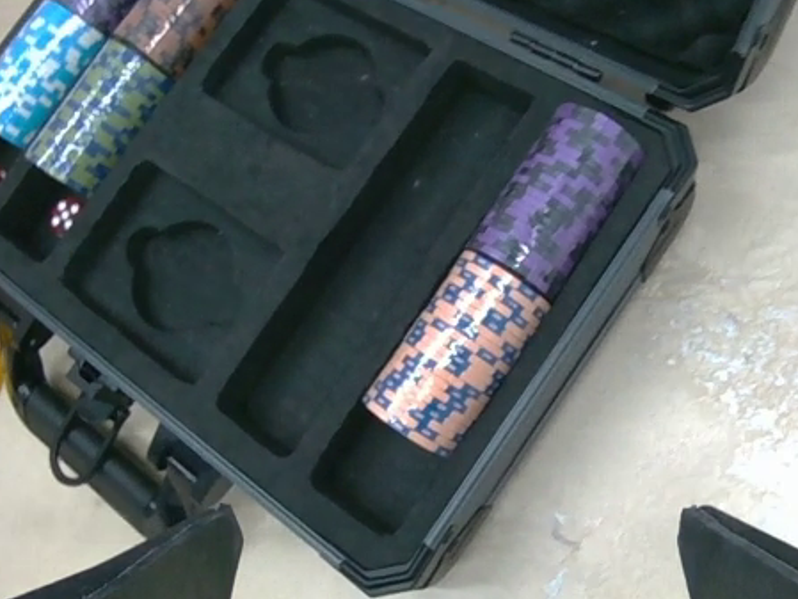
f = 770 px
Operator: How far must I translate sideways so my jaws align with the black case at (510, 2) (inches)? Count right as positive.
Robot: 0.9
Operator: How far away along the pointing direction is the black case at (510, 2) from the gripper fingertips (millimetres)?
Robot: 246
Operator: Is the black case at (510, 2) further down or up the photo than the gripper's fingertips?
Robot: up
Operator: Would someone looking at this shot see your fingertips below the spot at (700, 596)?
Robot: no
